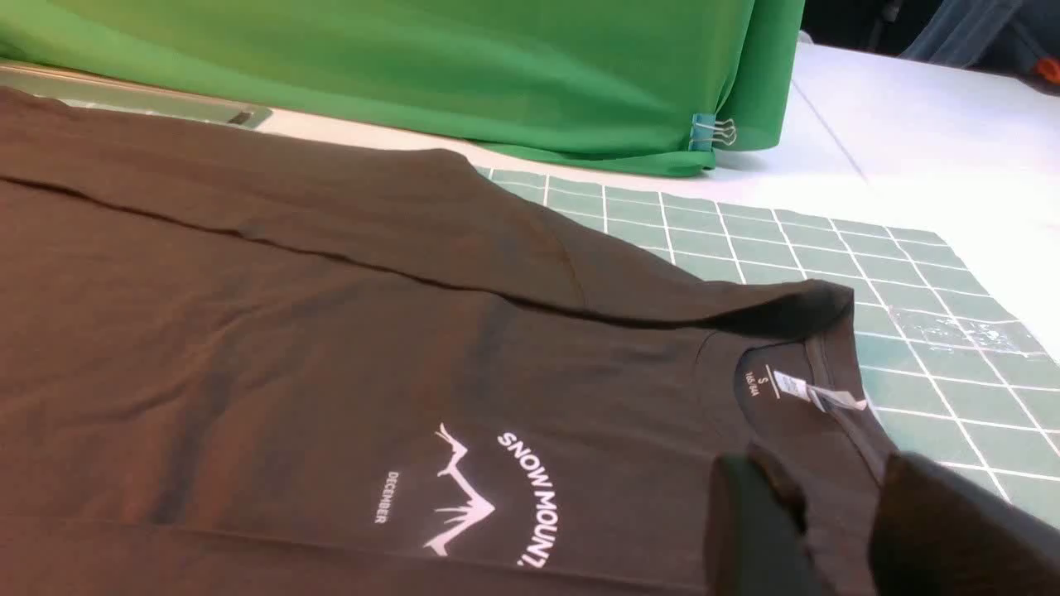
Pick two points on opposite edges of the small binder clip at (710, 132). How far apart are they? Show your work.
Real size ≈ 4.2 cm
Edge pixels: (690, 132), (736, 132)
Size in pixels = 736 − 690 = 46 px
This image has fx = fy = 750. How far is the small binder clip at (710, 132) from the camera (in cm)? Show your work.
Distance = focal length × real size / size in pixels = 750 × 4.2 / 46 = 68.5 cm
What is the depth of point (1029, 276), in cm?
58.7
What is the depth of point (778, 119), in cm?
67.7
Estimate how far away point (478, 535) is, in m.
0.304
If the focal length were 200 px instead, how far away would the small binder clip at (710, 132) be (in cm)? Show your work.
Distance = focal length × real size / size in pixels = 200 × 4.2 / 46 = 18.3 cm
